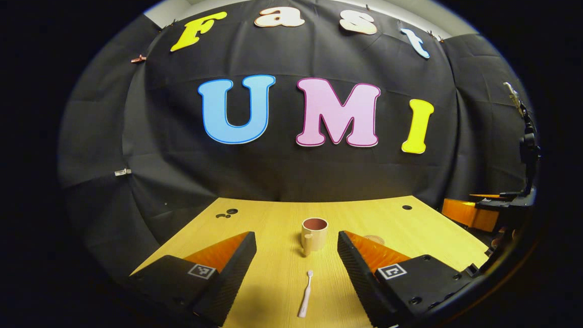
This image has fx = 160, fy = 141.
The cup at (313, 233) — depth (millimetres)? 402 millimetres
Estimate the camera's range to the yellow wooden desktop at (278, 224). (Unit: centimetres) 57.4 centimetres
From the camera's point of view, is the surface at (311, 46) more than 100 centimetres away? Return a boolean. false
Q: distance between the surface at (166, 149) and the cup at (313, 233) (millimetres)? 724 millimetres
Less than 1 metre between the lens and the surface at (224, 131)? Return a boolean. true
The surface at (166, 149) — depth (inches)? 23.0 inches
